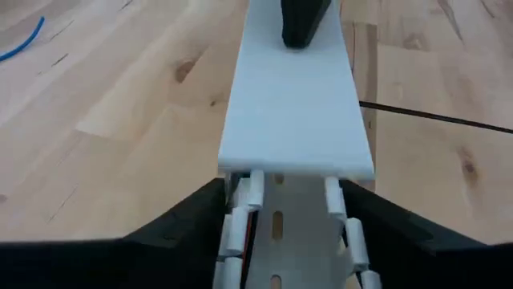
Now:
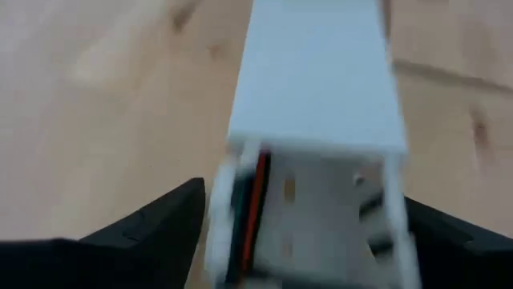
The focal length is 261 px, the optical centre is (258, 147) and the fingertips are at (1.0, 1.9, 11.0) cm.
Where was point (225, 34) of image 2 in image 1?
[223, 83]
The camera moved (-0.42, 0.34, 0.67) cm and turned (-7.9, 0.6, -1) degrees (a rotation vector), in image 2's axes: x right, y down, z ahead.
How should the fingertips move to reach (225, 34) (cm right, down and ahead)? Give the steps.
Match in image 1: (223, 83)
Lens distortion: small
With the camera's turn undone = (223, 83) rotated by (7.9, -0.6, 1) degrees = (220, 42)
Shift in y = 42 − 34 = 8 px, too small to triangulate
Depth by eye ≈ 16.9 cm
Right of the camera = (x − centre x) × depth ÷ focal length = (225 − 258) × 16.9 ÷ 261 = -2.1 cm
Down from the camera = (y − centre y) × depth ÷ focal length = (34 − 147) × 16.9 ÷ 261 = -7.3 cm
From the fingertips = (right, down, depth) − fingertips = (-2.1, -7.3, 16.9) − (1.0, 1.9, 11.0) = (-3.1, -9.2, 5.9) cm
Would the fingertips close on that exact spot? no
